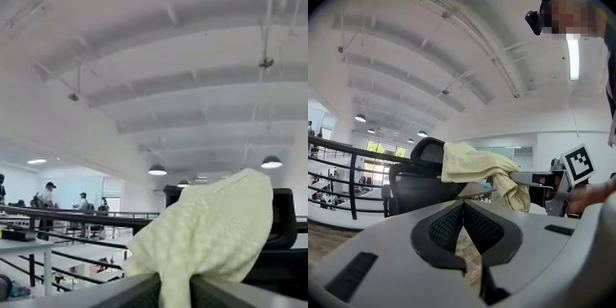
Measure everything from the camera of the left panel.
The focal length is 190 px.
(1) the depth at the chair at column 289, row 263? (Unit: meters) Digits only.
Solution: 0.31
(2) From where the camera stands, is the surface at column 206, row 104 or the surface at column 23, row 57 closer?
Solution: surface at column 23, row 57
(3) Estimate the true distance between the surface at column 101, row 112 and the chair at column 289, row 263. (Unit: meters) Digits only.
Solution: 5.49
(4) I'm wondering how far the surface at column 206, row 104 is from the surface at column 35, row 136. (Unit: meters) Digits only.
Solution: 4.02
